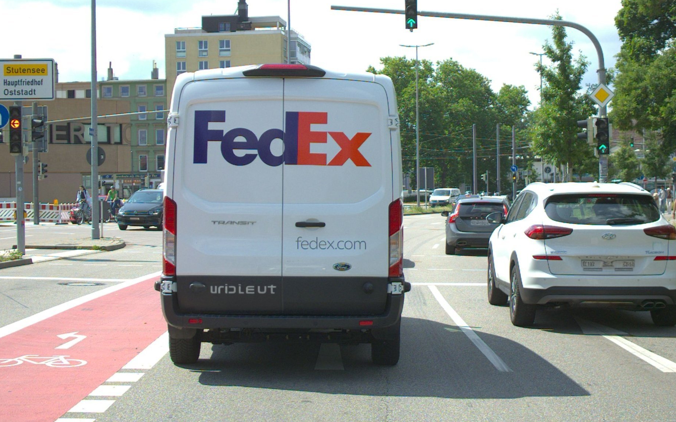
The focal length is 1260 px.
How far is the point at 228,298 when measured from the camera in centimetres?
982

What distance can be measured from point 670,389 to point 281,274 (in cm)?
322

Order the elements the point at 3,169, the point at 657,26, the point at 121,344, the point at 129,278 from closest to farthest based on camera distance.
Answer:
1. the point at 121,344
2. the point at 129,278
3. the point at 657,26
4. the point at 3,169

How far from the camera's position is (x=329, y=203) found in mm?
9855

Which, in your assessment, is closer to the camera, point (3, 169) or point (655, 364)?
point (655, 364)

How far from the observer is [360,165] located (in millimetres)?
9884

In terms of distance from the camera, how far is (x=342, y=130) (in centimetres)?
988

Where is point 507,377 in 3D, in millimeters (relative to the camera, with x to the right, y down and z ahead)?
(1403, 1370, 10447)

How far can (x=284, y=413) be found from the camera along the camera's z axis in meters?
8.73

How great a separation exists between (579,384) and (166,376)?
339 cm

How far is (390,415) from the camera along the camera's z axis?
8.67m

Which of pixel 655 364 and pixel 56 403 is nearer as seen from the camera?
pixel 56 403

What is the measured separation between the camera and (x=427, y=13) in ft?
91.6

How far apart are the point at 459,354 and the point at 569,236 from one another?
227cm

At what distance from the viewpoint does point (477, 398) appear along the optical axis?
31.1ft

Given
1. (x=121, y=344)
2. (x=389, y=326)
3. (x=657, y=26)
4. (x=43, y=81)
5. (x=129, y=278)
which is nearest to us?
(x=389, y=326)

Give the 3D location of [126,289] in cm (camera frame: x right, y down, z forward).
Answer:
(-322, 120, 1923)

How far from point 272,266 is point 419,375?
5.74ft

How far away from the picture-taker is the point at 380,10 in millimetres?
28176

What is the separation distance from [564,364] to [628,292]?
223cm

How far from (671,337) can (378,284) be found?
4.92 metres

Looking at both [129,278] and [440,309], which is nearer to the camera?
[440,309]

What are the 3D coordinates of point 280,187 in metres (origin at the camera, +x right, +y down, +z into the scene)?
(-0.45, -0.18, 9.84)
